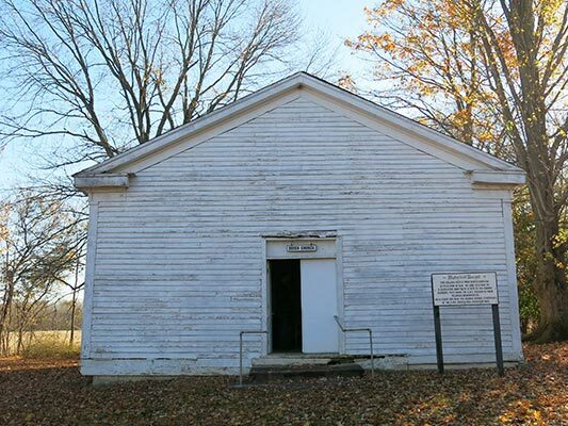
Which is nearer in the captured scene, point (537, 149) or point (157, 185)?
point (157, 185)

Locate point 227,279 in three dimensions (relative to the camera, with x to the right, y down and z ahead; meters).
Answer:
(-1.14, 1.35, 10.88)

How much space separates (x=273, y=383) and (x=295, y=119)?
17.7 ft

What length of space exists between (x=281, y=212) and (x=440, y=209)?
3.27 metres

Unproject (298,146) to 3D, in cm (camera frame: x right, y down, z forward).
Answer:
(32, -141, 1133)

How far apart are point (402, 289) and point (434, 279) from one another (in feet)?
2.93

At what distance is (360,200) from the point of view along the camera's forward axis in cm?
1105

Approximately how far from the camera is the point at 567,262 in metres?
16.1

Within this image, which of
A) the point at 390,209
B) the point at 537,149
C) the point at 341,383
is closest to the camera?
the point at 341,383

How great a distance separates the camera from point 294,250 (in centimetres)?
1102

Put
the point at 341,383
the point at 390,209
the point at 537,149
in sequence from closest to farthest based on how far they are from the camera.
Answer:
the point at 341,383
the point at 390,209
the point at 537,149

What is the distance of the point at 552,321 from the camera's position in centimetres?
1568

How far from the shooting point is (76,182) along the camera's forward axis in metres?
11.0

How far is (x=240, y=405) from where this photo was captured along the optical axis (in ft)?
26.8

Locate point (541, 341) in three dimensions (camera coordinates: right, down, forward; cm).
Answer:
(757, 377, 1551)

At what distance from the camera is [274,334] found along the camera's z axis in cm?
1413

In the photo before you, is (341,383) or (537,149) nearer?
(341,383)

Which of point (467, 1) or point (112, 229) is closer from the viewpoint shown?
point (112, 229)

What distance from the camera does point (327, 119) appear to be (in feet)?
37.5

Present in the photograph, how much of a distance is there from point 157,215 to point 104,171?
54.9 inches

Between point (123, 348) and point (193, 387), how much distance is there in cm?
189

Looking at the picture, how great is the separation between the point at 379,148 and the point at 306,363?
4.65 m

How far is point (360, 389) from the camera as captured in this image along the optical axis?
883 cm
